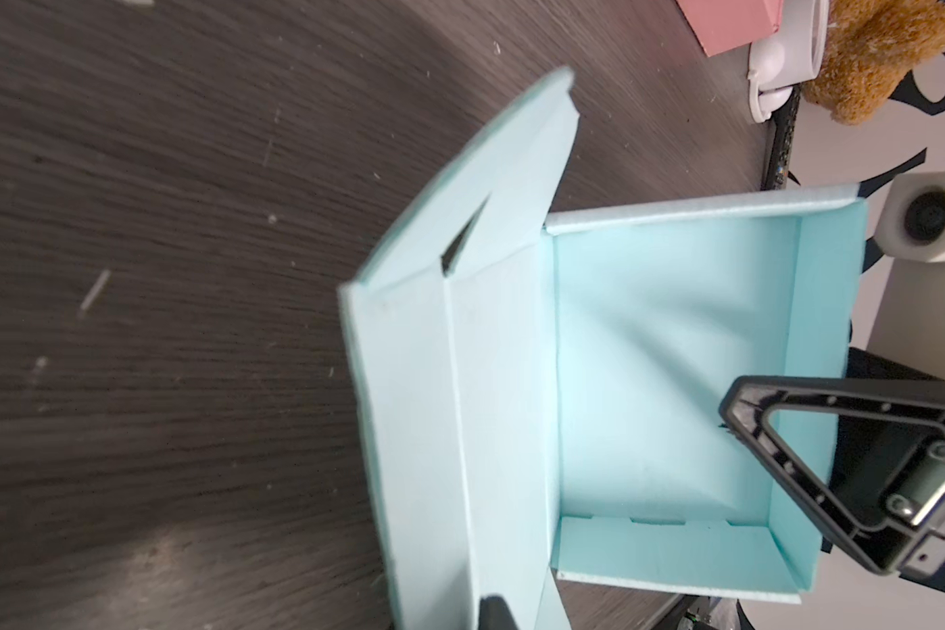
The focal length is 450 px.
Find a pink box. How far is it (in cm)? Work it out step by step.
Pixel: (731, 9)
Edge pixels: (686, 17), (781, 17)
Size in pixels = 781 − 686 = 95 px
Physical size ≈ 6.1 cm
Distance = focal length × physical size / size in pixels = 450 × 6.1 / 95 = 28.9 cm
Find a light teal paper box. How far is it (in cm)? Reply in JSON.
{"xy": [547, 366], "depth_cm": 20.7}
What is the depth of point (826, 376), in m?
0.172
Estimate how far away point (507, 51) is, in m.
0.174
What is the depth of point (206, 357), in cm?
11.0
